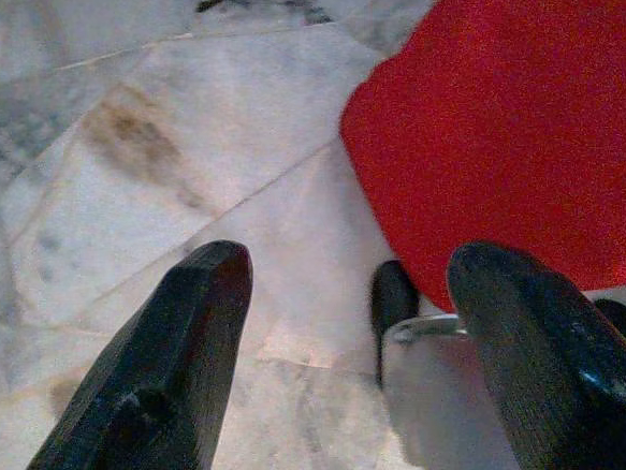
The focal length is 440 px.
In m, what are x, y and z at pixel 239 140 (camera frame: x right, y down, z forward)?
(-0.109, -0.142, 0.647)

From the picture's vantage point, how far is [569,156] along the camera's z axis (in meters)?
0.35

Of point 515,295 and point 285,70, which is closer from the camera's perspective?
point 515,295

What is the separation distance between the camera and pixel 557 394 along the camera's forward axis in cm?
6.1

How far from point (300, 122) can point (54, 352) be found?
513mm

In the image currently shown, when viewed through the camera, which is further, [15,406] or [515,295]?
[15,406]

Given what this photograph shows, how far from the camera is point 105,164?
0.67 meters

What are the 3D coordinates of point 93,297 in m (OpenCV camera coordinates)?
(-0.336, 0.096, 0.668)

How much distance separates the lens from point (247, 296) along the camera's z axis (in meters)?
0.10

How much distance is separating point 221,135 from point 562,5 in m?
0.47

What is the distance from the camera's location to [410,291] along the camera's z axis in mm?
601

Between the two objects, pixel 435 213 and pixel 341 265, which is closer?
pixel 435 213

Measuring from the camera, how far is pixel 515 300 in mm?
73

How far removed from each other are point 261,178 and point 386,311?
265 millimetres

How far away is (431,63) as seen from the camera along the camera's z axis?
0.41 metres

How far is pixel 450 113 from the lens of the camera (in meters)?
0.42

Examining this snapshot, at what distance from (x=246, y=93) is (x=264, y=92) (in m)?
0.03
